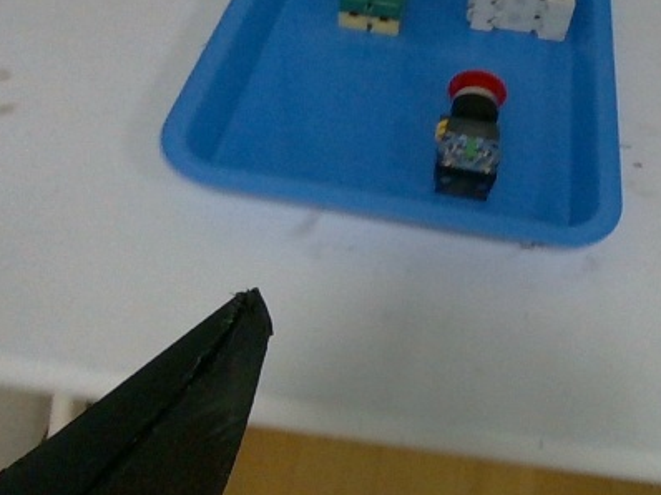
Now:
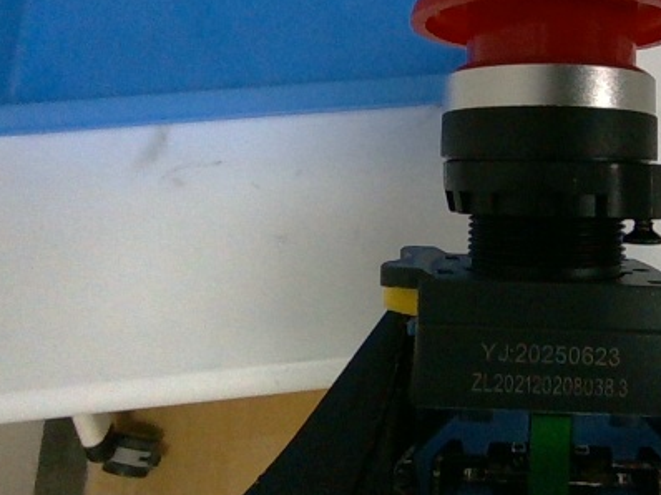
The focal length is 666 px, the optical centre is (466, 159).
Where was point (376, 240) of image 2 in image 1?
[458, 334]
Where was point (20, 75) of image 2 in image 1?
[221, 150]
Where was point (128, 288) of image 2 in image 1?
hidden
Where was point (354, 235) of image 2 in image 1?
[442, 326]
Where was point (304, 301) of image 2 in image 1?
[395, 367]
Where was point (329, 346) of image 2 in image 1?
[407, 406]
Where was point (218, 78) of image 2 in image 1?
[362, 188]
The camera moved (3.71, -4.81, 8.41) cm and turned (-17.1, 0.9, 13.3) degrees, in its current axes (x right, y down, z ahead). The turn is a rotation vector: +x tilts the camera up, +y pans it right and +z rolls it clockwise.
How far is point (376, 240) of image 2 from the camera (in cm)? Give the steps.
Same point in image 1: (458, 334)
Lens distortion: small
With the camera's turn undone = (458, 334) rotated by (17.1, -0.9, -13.3) degrees = (465, 132)
Shift in y = 132 - 240 = -108 px
Pixels from centre = 132 - 159 = -27 px
Depth = (focal length × move down - pixels from centre × move ahead) / shift = (666 × (-4.81) - (-27) × 8.41) / (-108) = (-3203.46 - (-227.07)) / (-108) = -2976.39 / (-108) = 27.6 cm
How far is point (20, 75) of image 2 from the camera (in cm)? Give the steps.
Same point in image 1: (221, 150)
Lens distortion: small
With the camera's turn undone = (221, 150) rotated by (17.1, -0.9, -13.3) degrees = (181, 8)
Shift in x = 181 - 20 = 161 px
Pixels from centre = 181 - 466 = -285 px
Depth = (focal length × move right - pixels from centre × move ahead) / shift = (666 × 3.71 - (-285) × 8.41) / 161 = (2470.86 - (-2396.85)) / 161 = 4867.71 / 161 = 30.2 cm
